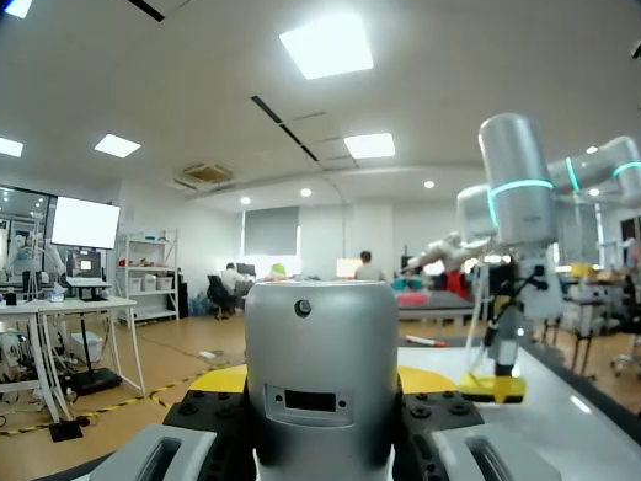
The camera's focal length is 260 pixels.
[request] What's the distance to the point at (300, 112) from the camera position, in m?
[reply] 2.586 meters.
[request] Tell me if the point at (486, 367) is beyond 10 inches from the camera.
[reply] Yes.
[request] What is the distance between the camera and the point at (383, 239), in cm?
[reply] 495.7 centimeters.
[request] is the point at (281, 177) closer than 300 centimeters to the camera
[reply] No.
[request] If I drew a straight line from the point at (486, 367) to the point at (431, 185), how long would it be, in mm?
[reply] 4408 millimeters.
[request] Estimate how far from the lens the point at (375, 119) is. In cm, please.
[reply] 270.4 centimeters.
